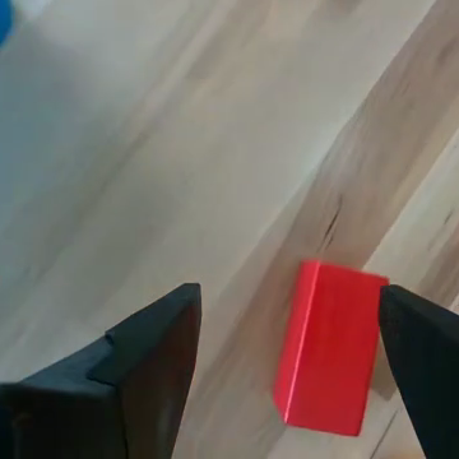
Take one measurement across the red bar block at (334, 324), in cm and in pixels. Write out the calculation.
Actual size: about 6.0 cm
Edge pixels: (313, 429), (346, 268)
Size in the image = sqrt((346 - 313)^2 + (429 - 268)^2) = 164 px
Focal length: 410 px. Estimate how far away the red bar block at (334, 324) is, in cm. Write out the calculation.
Distance from the camera = focal length * actual size / size in the image = 410 * 6.0 / 164 = 15.0 cm
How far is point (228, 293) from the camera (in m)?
0.172
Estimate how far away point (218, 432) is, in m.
0.168
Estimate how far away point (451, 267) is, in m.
0.185
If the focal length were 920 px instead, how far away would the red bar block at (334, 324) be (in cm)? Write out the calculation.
Distance from the camera = focal length * actual size / size in the image = 920 * 6.0 / 164 = 33.7 cm
